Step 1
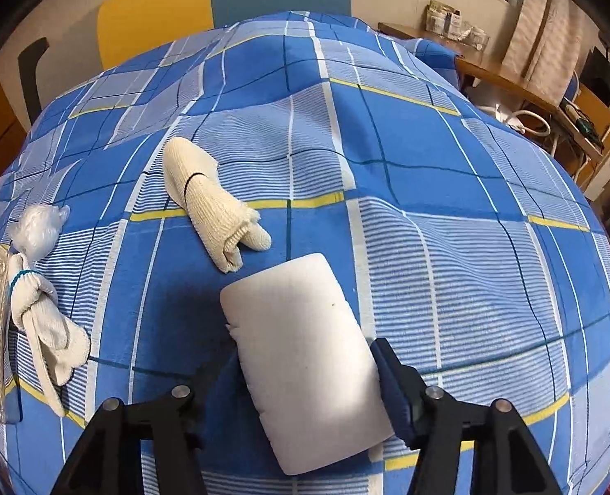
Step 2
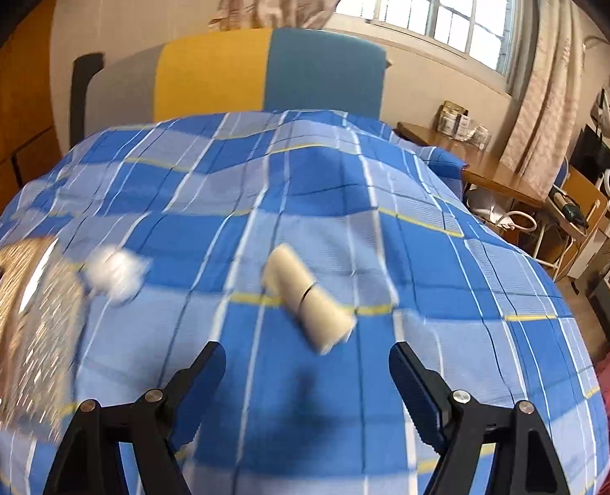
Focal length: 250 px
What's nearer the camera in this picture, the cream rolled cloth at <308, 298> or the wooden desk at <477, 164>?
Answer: the cream rolled cloth
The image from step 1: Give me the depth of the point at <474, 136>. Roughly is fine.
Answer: approx. 22 cm
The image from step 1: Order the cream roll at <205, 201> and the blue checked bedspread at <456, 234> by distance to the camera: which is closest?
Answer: the cream roll
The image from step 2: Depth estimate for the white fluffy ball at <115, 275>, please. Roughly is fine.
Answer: approx. 20 cm
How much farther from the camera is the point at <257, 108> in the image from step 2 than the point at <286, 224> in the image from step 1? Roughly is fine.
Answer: 54 cm
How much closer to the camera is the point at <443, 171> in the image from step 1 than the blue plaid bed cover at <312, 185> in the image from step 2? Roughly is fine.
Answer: 21 cm
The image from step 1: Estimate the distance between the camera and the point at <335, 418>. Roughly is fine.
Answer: approx. 8 cm
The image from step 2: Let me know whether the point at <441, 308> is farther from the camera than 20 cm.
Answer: yes
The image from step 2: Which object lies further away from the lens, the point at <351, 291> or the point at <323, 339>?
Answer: the point at <351, 291>
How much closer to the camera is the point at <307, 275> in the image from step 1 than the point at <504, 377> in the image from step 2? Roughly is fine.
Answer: 7 cm
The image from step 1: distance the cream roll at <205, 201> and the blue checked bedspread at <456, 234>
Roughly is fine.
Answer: approx. 16 cm
